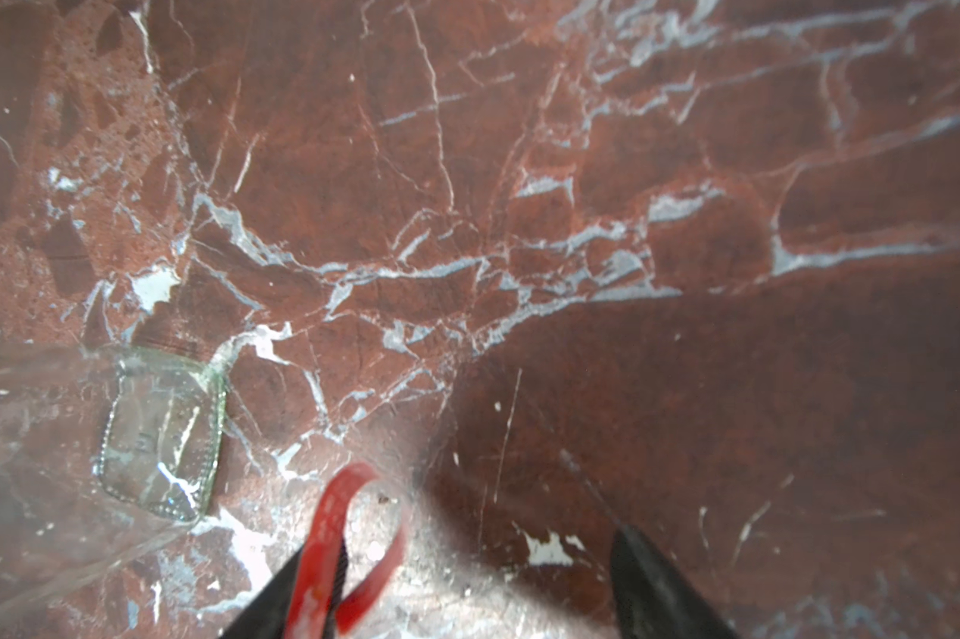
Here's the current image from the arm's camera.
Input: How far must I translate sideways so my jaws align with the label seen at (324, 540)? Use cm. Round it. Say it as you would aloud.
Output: left three centimetres
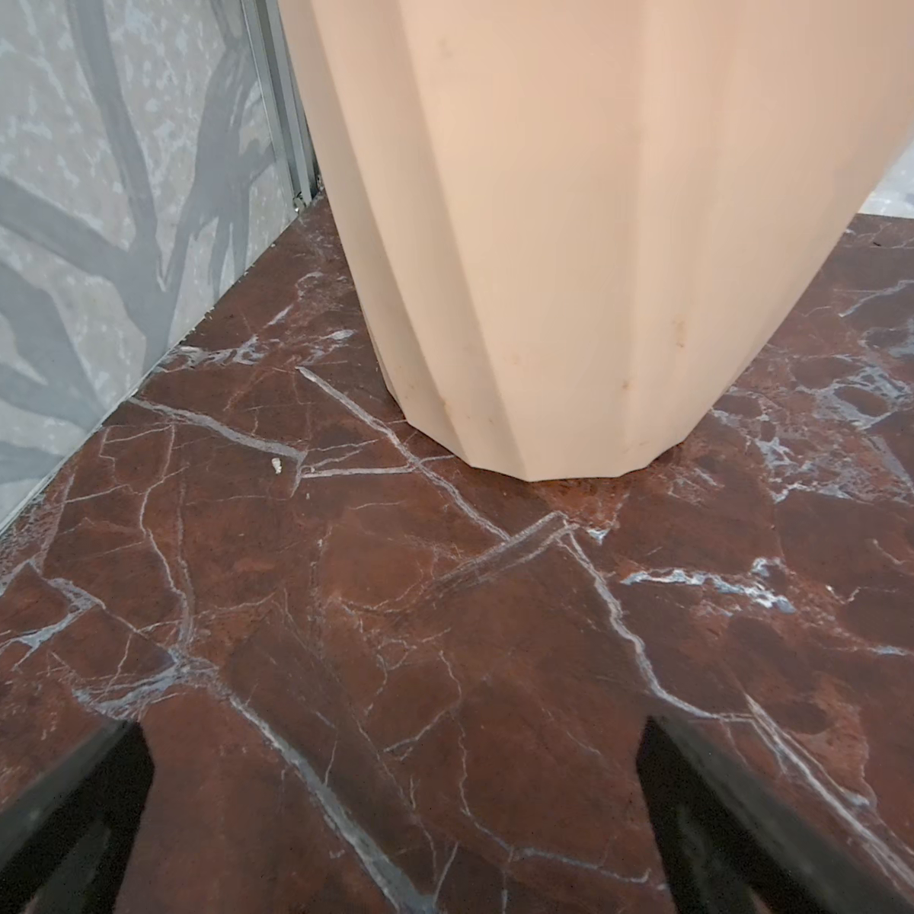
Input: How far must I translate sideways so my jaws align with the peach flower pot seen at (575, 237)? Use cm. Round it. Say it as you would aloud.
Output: right four centimetres
